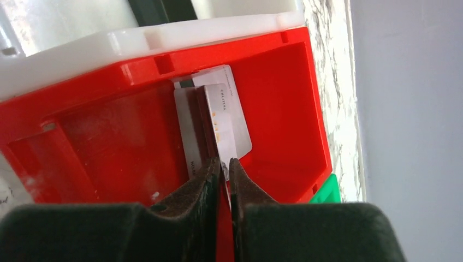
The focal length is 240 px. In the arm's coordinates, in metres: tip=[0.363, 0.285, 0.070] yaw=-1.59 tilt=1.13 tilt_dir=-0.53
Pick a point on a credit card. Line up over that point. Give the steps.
Credit card: at (221, 117)
Where the gripper would land: (182, 158)
Error right in the image ≈ 0.036 m
Error up in the image ≈ 0.035 m
Image right, in the arm's axes = (cos(yaw), sin(yaw)) = (cos(-1.59), sin(-1.59)) = (-0.019, -1.000)
Image up, in the arm's axes = (-sin(yaw), cos(yaw)) = (1.000, -0.019)
Move = error right × image right + error up × image up = 0.036 × (-0.019, -1.000) + 0.035 × (1.000, -0.019) = (0.034, -0.037) m
Goal = tip + move = (0.363, 0.285) + (0.034, -0.037) = (0.397, 0.248) m
Length of the move = √(0.034² + (-0.037)²) = 0.050 m
Lined up to begin with (within 0.02 m)? 0.050 ≥ 0.02, so no
